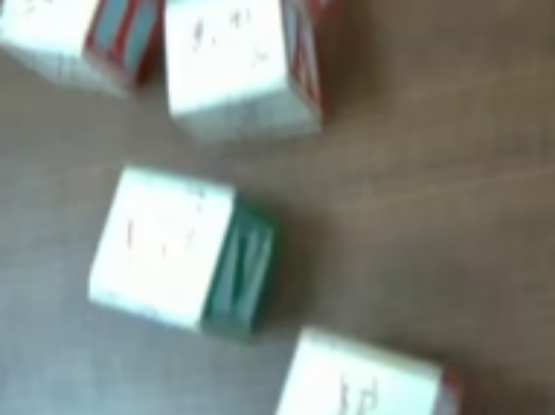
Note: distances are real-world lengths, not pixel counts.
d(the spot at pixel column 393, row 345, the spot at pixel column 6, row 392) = 10.6 centimeters.
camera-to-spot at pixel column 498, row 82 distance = 20.7 centimeters.
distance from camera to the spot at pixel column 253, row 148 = 22.5 centimeters.
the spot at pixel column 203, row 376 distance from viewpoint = 21.4 centimeters.
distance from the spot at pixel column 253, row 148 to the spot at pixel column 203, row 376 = 6.0 centimeters.
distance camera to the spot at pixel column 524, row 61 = 20.6 centimeters.
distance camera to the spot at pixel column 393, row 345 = 20.0 centimeters.
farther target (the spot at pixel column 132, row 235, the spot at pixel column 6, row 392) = The spot at pixel column 6, row 392.
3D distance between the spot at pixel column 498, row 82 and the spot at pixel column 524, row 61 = 0.8 centimeters.
